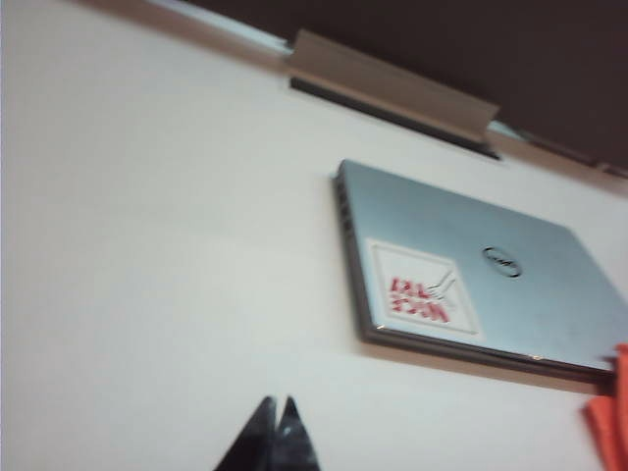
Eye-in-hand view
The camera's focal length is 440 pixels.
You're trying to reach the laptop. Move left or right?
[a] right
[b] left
a
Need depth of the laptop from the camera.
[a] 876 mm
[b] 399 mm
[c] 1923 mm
b
